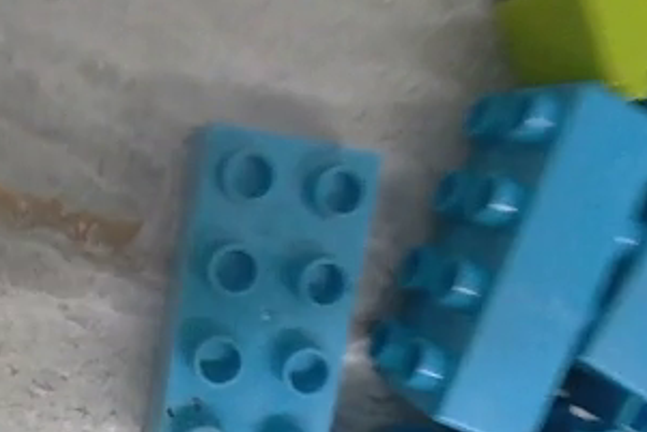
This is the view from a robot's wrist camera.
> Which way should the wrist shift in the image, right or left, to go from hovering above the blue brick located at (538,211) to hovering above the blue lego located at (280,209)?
Left.
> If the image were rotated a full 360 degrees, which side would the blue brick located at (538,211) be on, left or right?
Right.
